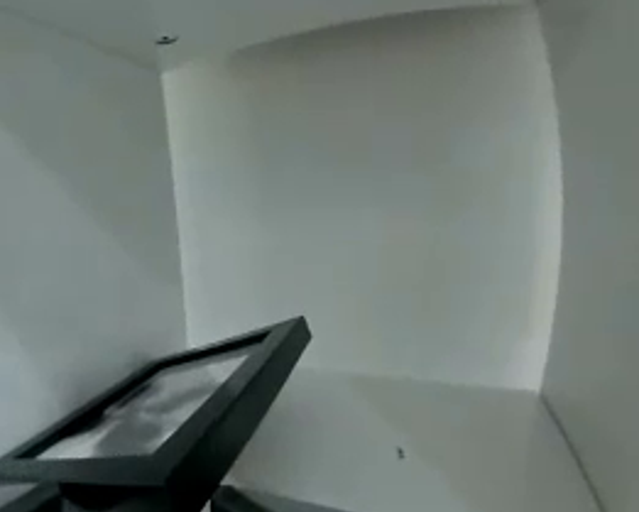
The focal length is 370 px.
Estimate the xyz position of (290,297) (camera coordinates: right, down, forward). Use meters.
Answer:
(-0.021, 0.031, 0.291)

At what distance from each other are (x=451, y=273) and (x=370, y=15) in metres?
0.167

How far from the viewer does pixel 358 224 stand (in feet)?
0.907

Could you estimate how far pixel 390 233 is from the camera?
0.900 ft

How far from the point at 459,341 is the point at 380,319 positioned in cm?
5.7

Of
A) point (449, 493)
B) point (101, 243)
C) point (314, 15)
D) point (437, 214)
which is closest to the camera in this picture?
point (449, 493)

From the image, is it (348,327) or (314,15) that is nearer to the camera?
(314,15)

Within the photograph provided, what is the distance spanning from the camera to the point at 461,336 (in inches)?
10.83

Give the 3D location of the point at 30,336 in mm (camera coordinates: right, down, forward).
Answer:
(-127, 35, 129)

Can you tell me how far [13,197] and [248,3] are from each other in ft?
0.521

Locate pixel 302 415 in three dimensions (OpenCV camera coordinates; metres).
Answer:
(-0.006, 0.097, 0.224)

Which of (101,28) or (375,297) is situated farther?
(375,297)

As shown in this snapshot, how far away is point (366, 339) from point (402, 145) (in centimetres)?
13.5

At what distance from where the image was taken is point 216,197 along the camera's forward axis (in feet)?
0.941

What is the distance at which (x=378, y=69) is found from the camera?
259mm

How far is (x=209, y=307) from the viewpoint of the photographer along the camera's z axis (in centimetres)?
30.0

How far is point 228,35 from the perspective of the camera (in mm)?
221

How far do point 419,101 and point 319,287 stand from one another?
0.143 meters

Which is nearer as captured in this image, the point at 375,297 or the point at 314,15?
the point at 314,15

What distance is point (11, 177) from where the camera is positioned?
0.122 m

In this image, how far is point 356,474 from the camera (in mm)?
169

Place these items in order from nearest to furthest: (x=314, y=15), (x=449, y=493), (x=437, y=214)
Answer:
1. (x=449, y=493)
2. (x=314, y=15)
3. (x=437, y=214)

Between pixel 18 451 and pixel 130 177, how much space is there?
0.573 ft
